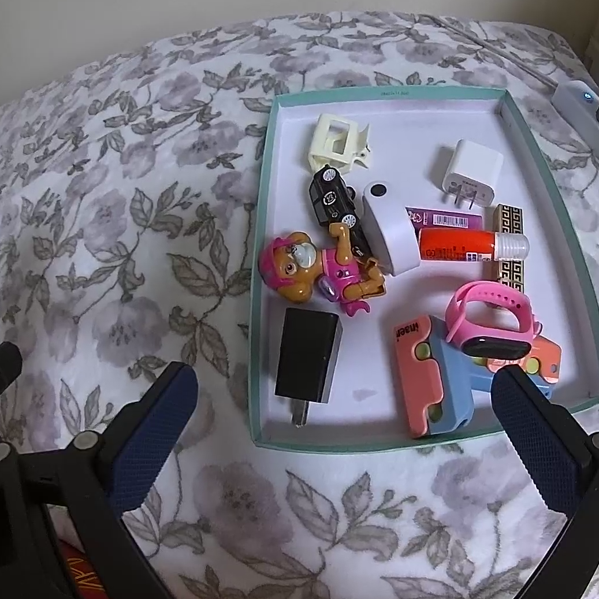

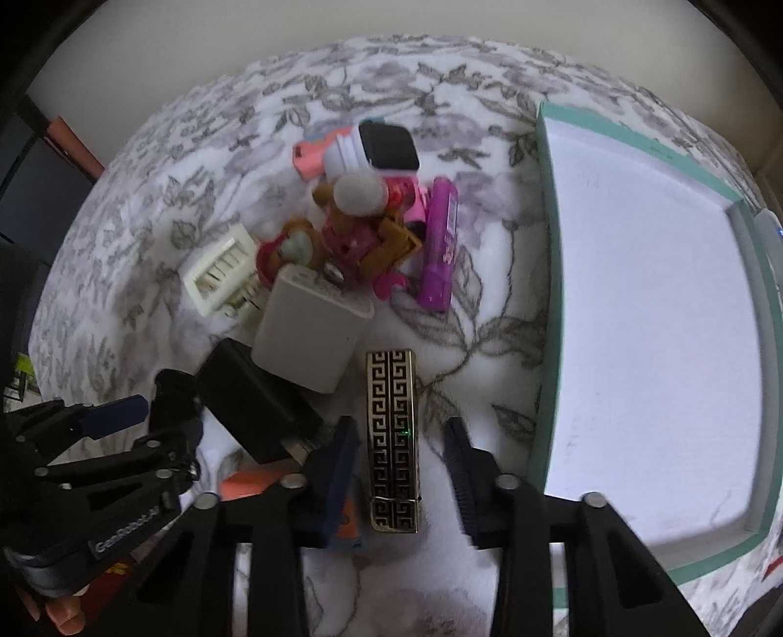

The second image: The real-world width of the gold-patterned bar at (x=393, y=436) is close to 21 mm.
